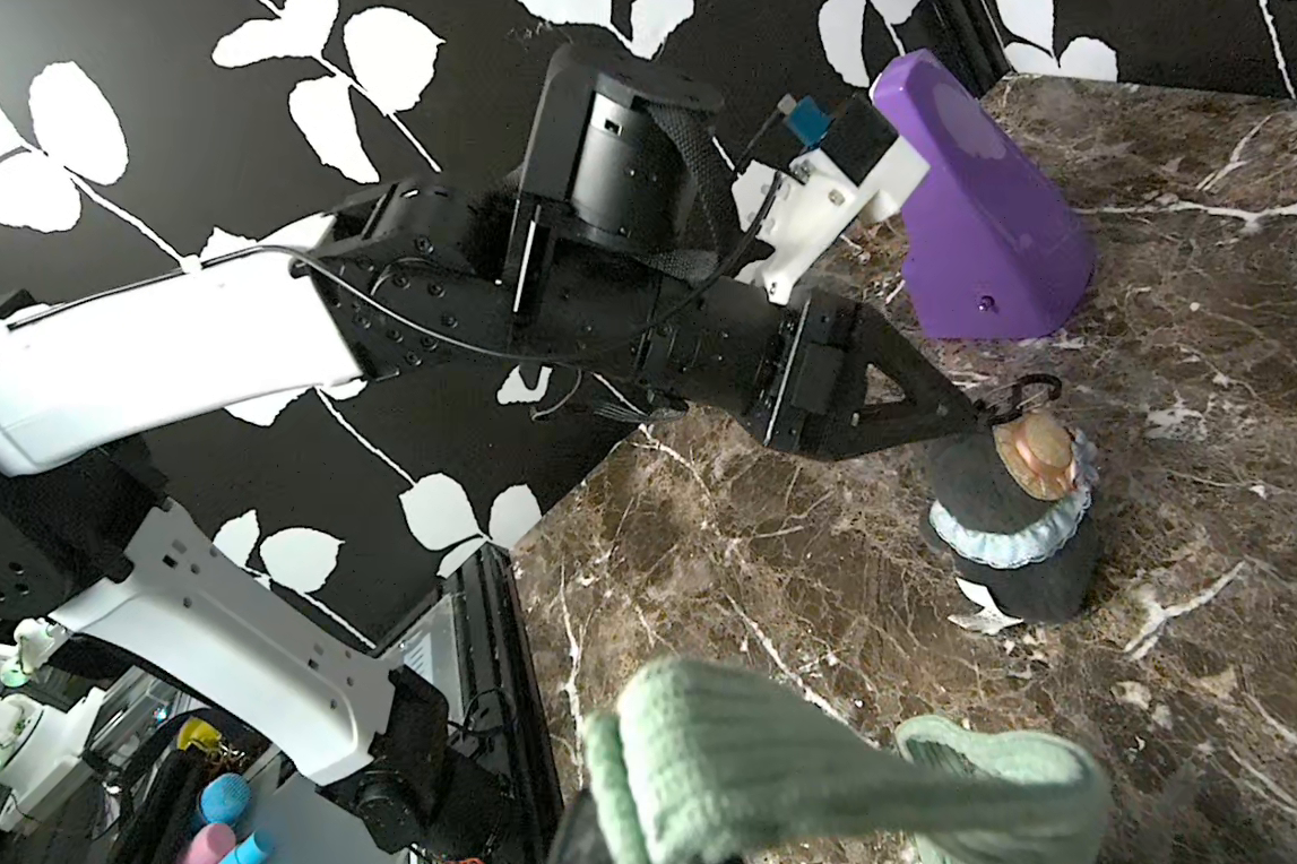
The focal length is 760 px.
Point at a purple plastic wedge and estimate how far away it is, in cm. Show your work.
Position in the image: (997, 265)
Edge pixels: (969, 95), (1011, 337)
Apparent size = sqrt((1011 - 969)**2 + (337 - 95)**2) = 246 px
Actual size ~ 16.2 cm
Distance = focal length * actual size / apparent size = 760 * 16.2 / 246 = 50.0 cm
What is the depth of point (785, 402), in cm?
31.7
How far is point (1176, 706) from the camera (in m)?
0.359
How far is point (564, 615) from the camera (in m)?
0.689
